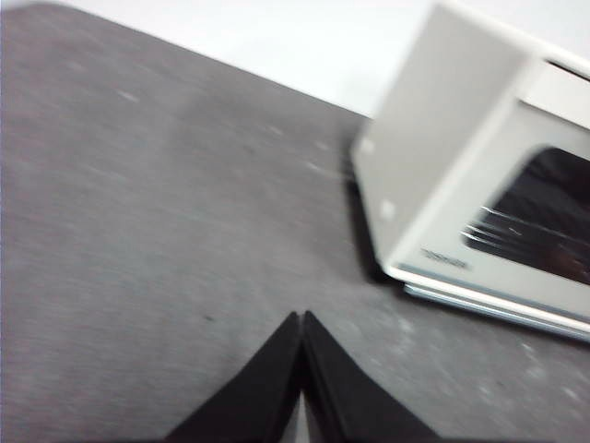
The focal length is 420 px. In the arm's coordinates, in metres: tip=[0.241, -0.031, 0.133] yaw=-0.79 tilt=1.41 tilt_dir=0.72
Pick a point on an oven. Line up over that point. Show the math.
Oven: pixel (478, 175)
Where the gripper would land: below the picture
Error right in the picture ~ 0.119 m
Error up in the picture ~ 0.163 m
Picture right, in the arm's axes = (cos(yaw), sin(yaw)) = (cos(-0.79), sin(-0.79)) = (0.704, -0.710)
Picture up, in the arm's axes = (-sin(yaw), cos(yaw)) = (0.710, 0.704)
Move = error right * picture right + error up * picture up = 0.119 * (0.704, -0.710) + 0.163 * (0.710, 0.704) = (0.200, 0.030) m
Goal = tip + move = (0.241, -0.031) + (0.200, 0.030) = (0.441, -0.001) m
Distance to move = sqrt(0.200**2 + 0.030**2) = 0.202 m
Lined up before moving (within 0.02 m)? 0.202 >= 0.02, so no
